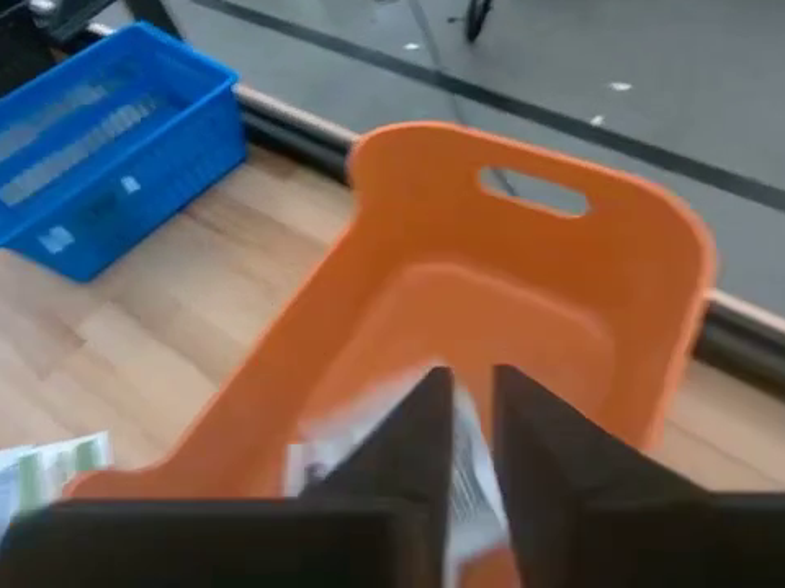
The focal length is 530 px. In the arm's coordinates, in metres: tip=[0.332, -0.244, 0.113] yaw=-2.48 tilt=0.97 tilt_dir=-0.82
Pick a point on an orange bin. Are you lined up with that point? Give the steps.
Orange bin: at (473, 280)
Where the gripper would land if it went straight down: (489, 508)
Offset right in the image ≈ -0.002 m
Offset up in the image ≈ 0.110 m
Image right, in the arm's axes = (cos(yaw), sin(yaw)) = (cos(-2.48), sin(-2.48)) = (-0.789, -0.614)
Image up, in the arm's axes = (-sin(yaw), cos(yaw)) = (0.614, -0.789)
Move = offset right × image right + offset up × image up = -0.002 × (-0.789, -0.614) + 0.110 × (0.614, -0.789) = (0.069, -0.086) m
New position = tip + move = (0.332, -0.244) + (0.069, -0.086) = (0.401, -0.330) m
Length of the move = √(0.069² + (-0.086)²) = 0.110 m
Lined up (within 0.02 m)? 0.110 ≥ 0.02, so no
